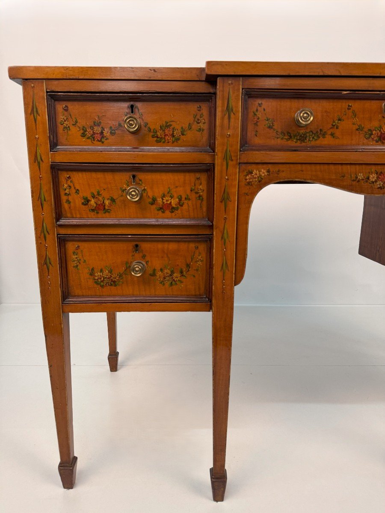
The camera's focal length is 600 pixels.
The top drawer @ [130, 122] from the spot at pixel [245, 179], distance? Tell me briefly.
approx 8.4 inches
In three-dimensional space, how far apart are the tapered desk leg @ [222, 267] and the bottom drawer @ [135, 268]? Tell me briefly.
~6.0 inches
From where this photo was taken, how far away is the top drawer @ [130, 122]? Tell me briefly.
39.2 inches from the camera.
